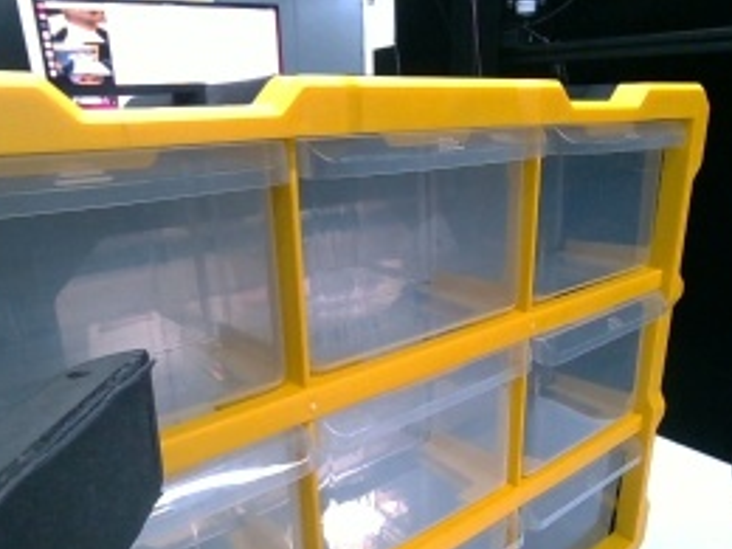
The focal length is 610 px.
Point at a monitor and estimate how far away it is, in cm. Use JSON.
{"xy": [125, 49], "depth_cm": 148.5}
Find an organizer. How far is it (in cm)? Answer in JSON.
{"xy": [378, 251], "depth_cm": 22.2}
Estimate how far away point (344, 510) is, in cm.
24.7
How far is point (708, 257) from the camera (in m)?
1.008
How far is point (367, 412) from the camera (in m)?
0.229
